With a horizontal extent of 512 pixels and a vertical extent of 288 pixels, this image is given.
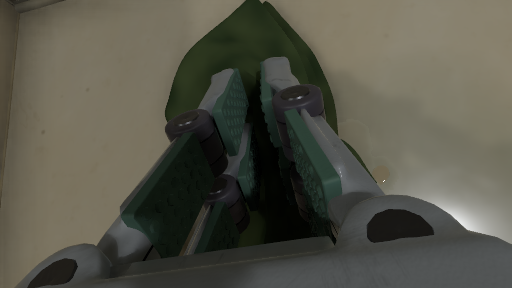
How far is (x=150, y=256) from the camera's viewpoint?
0.062 metres

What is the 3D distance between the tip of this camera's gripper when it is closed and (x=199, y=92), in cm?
5.1

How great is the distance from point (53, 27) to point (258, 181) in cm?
22.5

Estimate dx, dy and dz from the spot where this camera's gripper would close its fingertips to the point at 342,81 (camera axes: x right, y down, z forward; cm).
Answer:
(4.9, -2.9, 3.6)

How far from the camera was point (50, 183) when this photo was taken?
0.196 m

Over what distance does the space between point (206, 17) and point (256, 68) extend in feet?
0.270

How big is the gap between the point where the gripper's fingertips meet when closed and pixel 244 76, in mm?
28

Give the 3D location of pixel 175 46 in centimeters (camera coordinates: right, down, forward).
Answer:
(-5.7, -7.0, 19.6)

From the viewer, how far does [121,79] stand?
0.659 ft

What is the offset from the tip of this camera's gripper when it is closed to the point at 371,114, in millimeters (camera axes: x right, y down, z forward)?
(63, -9, 28)

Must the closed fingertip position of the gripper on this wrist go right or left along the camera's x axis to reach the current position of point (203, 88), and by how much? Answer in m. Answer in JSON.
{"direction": "left", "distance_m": 0.032}

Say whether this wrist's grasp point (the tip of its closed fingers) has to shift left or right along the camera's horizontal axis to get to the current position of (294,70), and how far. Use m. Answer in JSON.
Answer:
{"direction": "right", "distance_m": 0.020}

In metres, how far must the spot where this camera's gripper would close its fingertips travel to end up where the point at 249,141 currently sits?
0.009

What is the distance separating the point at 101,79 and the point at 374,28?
192mm

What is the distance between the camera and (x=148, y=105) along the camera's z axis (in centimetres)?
19.1

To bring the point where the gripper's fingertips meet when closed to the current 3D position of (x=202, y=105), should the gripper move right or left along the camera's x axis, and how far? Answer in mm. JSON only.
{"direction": "left", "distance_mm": 22}

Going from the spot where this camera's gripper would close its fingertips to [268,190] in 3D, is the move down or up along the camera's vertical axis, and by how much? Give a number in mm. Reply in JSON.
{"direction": "down", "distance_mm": 28}

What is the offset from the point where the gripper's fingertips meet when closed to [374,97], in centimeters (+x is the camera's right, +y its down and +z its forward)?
(6.6, -1.9, 3.0)

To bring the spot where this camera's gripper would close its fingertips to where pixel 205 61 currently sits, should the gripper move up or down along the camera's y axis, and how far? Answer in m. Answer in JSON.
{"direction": "up", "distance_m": 0.038}

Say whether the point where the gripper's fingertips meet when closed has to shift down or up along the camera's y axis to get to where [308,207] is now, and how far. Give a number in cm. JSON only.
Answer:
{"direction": "down", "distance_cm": 2.9}
